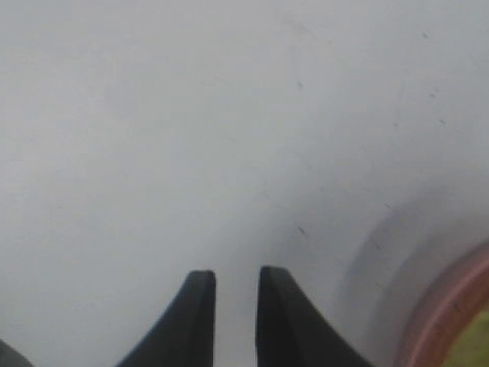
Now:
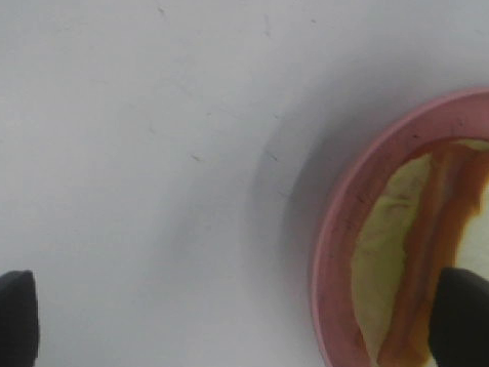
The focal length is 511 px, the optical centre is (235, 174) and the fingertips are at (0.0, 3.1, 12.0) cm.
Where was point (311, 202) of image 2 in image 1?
[405, 299]
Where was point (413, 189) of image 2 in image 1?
out of view
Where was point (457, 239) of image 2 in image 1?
out of view
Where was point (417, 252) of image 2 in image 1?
out of view
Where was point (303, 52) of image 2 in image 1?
[427, 150]
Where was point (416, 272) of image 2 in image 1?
out of view
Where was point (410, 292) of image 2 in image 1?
out of view
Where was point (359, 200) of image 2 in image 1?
[455, 309]
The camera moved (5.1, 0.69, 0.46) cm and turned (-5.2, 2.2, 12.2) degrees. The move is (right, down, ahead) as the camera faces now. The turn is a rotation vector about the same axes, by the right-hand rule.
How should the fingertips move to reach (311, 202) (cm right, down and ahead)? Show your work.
Same point in image 1: (405, 299)
Lens distortion: small
Corrected for the turn = (405, 299) rotated by (5.2, -2.2, -12.2) degrees = (398, 215)
Parallax in x = 398 - 311 = 87 px
Pixels from centre = 398 - 235 = 163 px
Depth = (focal length * move right - pixels from centre * move ahead) / parallax = (511 * 5.1 - 163 * 0.46) / 87 = (2606.1 - 74.98) / 87 = 2531.12 / 87 = 29.1 cm
Right of the camera = (x - centre x) * depth / focal length = (311 - 235) * 29.1 / 511 = 4.3 cm
Down from the camera = (y - centre y) * depth / focal length = (202 - 174) * 29.1 / 511 = 1.6 cm
From the fingertips = (right, down, depth) - fingertips = (4.3, 1.6, 29.1) - (0.0, 3.1, 12.0) = (4.3, -1.5, 17.1) cm
Between the fingers? no
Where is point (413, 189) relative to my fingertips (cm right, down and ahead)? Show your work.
Same point in image 1: out of view, so can't triangulate
Estimated depth ~ 27.7 cm
Right of the camera = (x - centre x) * depth / focal length = (413 - 235) * 27.7 / 511 = 9.6 cm
Down from the camera = (y - centre y) * depth / focal length = (189 - 174) * 27.7 / 511 = 0.8 cm
From the fingertips = (right, down, depth) - fingertips = (9.6, 0.8, 27.7) - (0.0, 3.1, 12.0) = (9.6, -2.3, 15.7) cm
Between the fingers? no
